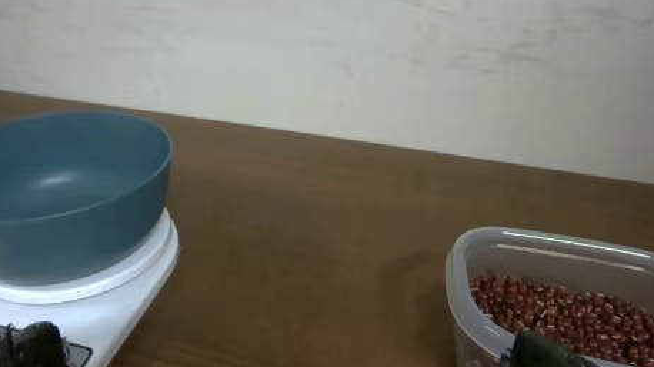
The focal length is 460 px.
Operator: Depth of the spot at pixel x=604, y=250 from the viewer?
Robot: 13 inches
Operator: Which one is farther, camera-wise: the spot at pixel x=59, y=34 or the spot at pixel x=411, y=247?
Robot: the spot at pixel x=59, y=34
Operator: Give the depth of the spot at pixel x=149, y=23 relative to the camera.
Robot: 24 inches
